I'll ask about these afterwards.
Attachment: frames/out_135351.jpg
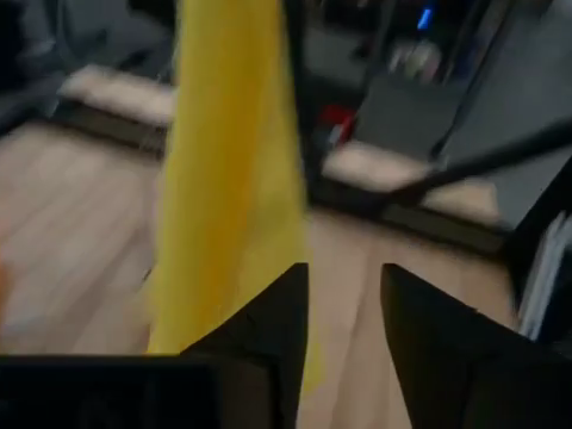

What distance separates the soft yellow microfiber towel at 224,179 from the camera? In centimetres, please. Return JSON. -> {"value_cm": 13.9}
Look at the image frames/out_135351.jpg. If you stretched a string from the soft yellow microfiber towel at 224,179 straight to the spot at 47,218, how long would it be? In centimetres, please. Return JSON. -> {"value_cm": 41.6}
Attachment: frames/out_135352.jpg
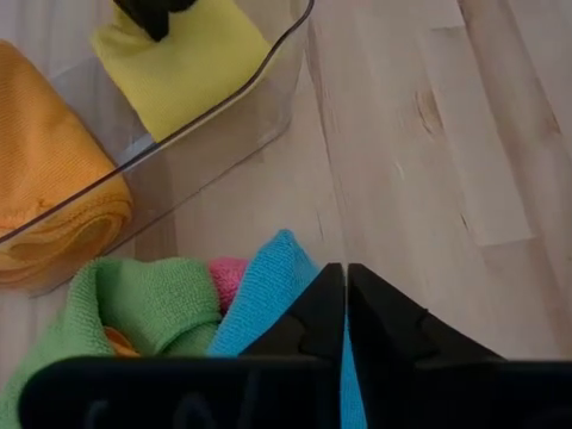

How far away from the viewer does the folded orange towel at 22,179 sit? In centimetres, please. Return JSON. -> {"value_cm": 23.6}
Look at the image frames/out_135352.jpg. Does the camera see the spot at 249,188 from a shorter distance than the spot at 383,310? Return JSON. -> {"value": false}
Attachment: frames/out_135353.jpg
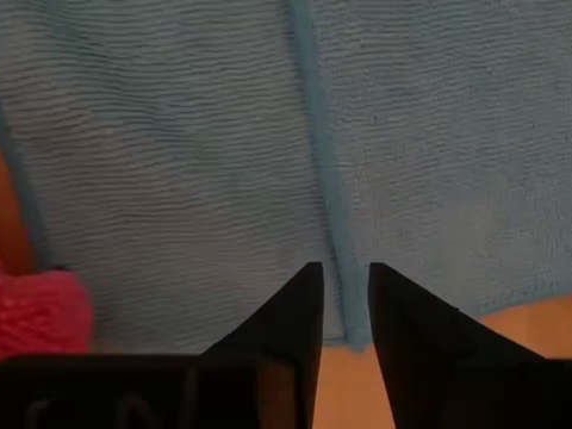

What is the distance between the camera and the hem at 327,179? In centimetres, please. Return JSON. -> {"value_cm": 12.7}
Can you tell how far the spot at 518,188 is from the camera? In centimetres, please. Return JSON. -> {"value_cm": 13.5}
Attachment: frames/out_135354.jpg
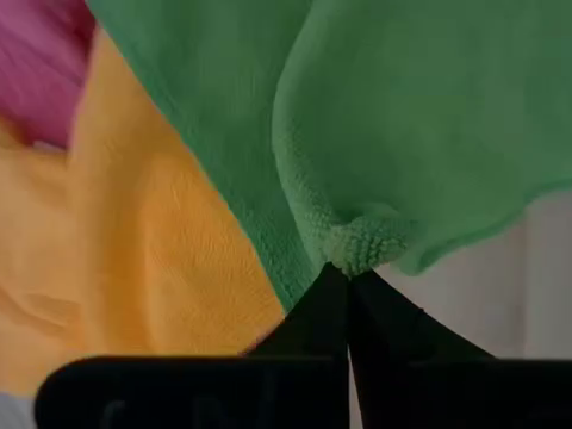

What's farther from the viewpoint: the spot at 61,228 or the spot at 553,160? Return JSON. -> {"value": "spot at 61,228"}
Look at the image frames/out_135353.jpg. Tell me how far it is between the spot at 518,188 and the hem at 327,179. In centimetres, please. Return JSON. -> {"value_cm": 7.2}
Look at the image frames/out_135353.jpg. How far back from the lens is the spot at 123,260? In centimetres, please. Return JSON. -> {"value_cm": 12.2}
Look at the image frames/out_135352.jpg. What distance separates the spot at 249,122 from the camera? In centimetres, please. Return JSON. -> {"value_cm": 28.7}
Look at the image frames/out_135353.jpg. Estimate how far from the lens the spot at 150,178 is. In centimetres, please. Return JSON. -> {"value_cm": 12.0}
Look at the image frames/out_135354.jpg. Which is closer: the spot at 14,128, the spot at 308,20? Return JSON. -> {"value": "spot at 308,20"}
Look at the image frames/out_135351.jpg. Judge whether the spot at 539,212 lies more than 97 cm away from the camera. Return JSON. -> {"value": false}
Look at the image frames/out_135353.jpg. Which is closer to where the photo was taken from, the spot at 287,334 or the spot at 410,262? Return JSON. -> {"value": "spot at 287,334"}
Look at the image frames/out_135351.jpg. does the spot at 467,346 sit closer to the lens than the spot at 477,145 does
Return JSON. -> {"value": true}
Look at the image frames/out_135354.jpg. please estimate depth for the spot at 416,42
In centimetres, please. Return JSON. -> {"value_cm": 13.9}
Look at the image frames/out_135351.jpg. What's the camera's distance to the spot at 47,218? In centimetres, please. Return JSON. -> {"value_cm": 46.7}
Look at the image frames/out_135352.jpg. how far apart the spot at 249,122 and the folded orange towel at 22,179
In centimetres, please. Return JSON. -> {"value_cm": 14.5}
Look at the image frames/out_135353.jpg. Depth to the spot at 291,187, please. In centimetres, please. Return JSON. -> {"value_cm": 12.6}
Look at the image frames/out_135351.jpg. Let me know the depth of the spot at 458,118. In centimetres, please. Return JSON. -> {"value_cm": 218.0}
